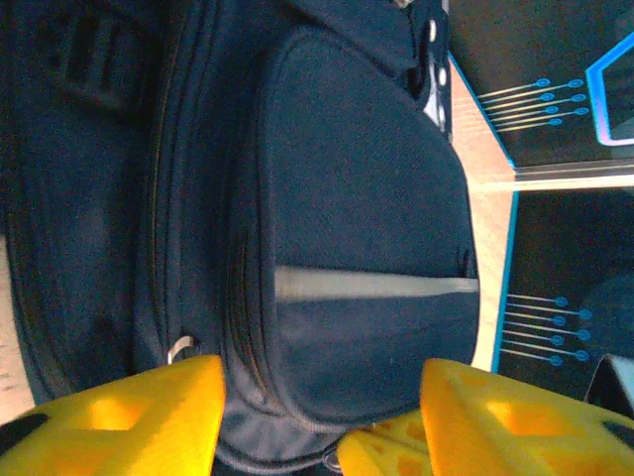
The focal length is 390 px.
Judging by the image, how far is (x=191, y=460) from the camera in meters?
0.075

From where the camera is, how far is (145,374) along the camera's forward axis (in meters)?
0.079

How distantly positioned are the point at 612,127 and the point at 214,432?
2.572 feet

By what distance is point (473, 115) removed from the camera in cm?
59.5

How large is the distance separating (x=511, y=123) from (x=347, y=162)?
633mm

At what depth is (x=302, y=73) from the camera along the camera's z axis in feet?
0.482

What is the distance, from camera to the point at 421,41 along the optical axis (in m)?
0.267

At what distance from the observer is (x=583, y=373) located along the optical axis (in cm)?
67.4

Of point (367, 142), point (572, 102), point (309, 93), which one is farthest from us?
point (572, 102)

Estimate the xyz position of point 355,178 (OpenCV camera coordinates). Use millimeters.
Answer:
(17, -27, 175)

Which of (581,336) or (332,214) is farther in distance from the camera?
(581,336)

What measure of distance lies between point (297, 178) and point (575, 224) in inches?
31.55

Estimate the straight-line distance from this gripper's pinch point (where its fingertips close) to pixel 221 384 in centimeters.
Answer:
2.5

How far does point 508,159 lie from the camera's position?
751mm

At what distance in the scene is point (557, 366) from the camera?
0.701m

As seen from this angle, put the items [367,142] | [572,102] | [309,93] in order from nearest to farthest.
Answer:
1. [309,93]
2. [367,142]
3. [572,102]

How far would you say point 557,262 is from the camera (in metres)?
0.755

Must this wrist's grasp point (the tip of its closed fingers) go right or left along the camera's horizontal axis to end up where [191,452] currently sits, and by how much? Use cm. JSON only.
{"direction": "left", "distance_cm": 2.6}

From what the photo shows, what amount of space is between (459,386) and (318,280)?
0.079 metres

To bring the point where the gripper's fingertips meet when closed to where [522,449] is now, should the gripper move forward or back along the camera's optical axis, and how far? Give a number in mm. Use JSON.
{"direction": "back", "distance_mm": 37}

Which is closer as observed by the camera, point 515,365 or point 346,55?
point 346,55

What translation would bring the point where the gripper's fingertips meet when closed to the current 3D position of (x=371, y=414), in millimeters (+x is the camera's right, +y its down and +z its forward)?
(22, 41, 70)

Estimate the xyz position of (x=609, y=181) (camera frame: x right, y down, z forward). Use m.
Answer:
(0.556, -0.105, 0.724)

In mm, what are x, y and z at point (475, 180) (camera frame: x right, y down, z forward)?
(249, -89, 605)

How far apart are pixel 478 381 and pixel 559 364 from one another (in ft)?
2.537

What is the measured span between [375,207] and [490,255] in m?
0.563
